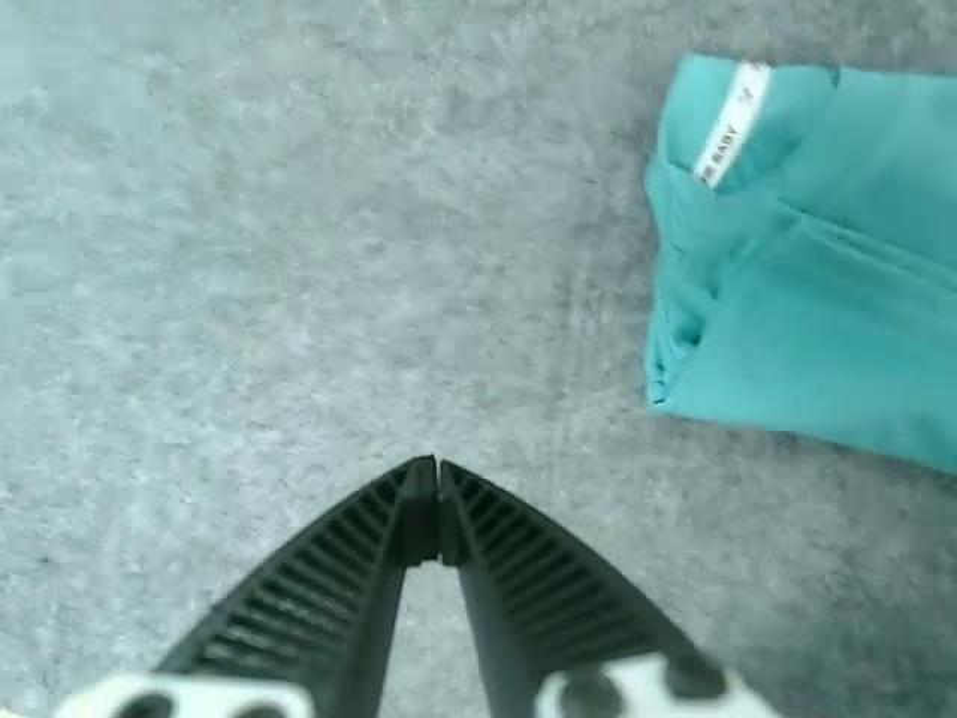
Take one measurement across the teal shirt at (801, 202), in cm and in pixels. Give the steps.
Real size ~ 12.4 cm
Opposite edges: (801, 68), (801, 433)
Size in the image = 433 - 68 = 365 px
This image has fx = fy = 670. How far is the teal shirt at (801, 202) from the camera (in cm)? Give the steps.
Distance = focal length * real size / size in the image = 670 * 12.4 / 365 = 22.8 cm
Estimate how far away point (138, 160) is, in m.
0.296
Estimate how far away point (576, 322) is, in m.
0.264
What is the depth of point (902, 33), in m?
0.238
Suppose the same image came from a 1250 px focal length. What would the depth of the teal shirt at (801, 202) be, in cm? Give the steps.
Distance = focal length * real size / size in the image = 1250 * 12.4 / 365 = 42.5 cm
